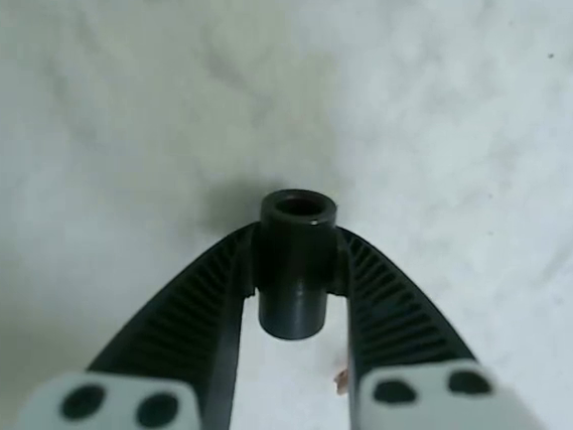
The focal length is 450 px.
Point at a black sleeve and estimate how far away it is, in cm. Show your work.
Location: (298, 269)
Opposite edges: (299, 189), (299, 339)
Apparent span = 339 - 189 = 150 px
Physical span ≈ 4.2 cm
Depth = focal length · physical span / apparent span = 450 · 4.2 / 150 = 12.6 cm
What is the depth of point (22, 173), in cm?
12.3
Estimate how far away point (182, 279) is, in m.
0.104
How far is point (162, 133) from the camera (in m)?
0.125
